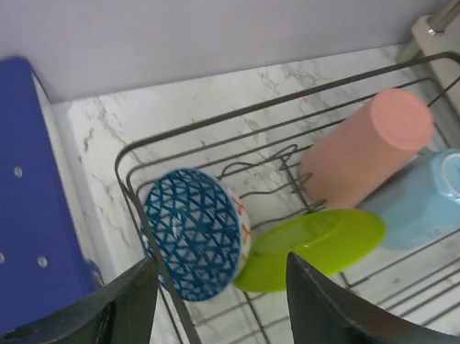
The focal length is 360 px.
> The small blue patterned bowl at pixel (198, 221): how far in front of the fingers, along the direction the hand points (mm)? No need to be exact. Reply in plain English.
Roughly 116 millimeters.
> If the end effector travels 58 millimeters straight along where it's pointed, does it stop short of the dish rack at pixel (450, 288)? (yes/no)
Yes.
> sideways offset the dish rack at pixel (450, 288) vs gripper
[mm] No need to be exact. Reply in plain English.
Maybe 280 millimeters right.
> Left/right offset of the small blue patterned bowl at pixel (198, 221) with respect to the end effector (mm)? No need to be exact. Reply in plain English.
21 millimeters left.
